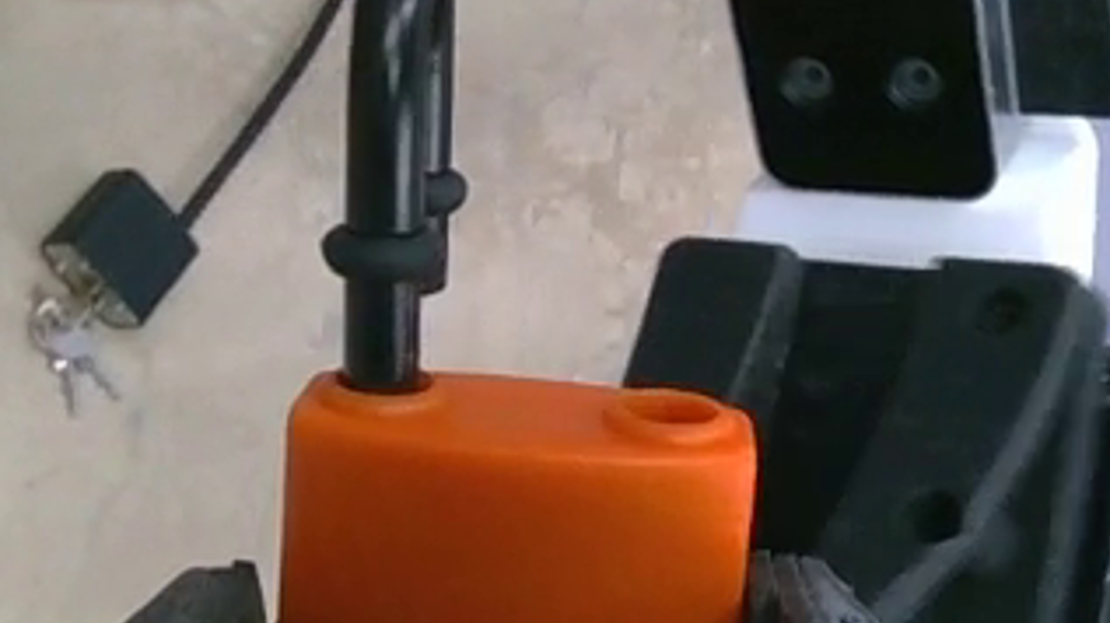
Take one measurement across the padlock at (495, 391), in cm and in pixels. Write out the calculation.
Actual span ≈ 3.8 cm
Opposite edges: (319, 374), (748, 417)
Apparent span = sqrt((748 - 319)^2 + (417 - 374)^2) = 431 px
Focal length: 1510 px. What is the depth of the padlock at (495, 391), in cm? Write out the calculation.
Depth = focal length * actual span / apparent span = 1510 * 3.8 / 431 = 13.3 cm
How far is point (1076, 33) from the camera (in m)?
0.225
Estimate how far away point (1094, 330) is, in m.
0.198
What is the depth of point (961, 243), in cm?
23.4
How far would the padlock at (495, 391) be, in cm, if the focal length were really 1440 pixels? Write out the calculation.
Depth = focal length * actual span / apparent span = 1440 * 3.8 / 431 = 12.7 cm
